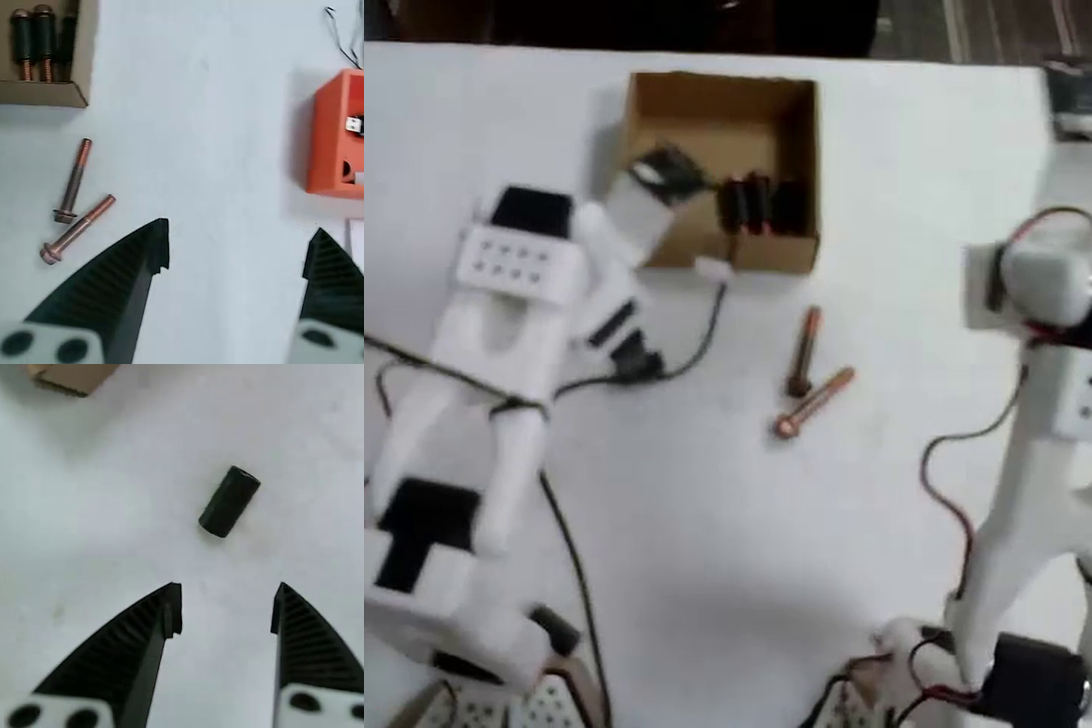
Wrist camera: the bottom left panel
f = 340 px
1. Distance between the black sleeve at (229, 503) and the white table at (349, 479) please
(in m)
about 0.064 m
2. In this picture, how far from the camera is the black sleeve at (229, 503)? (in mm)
about 176 mm
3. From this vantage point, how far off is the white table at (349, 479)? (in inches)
about 6.9 in
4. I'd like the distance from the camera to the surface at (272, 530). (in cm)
about 18.9 cm
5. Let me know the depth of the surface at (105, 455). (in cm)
about 19.2 cm
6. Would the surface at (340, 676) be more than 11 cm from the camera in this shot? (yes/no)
no
